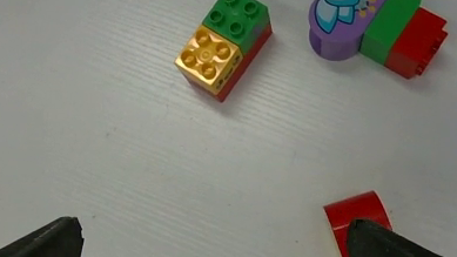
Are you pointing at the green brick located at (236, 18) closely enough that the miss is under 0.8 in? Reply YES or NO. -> NO
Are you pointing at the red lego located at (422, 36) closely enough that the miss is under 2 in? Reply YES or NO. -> NO
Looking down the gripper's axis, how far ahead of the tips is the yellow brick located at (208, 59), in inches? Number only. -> 6.4
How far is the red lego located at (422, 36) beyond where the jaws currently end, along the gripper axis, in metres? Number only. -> 0.158
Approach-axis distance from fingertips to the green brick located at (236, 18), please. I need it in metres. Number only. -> 0.184
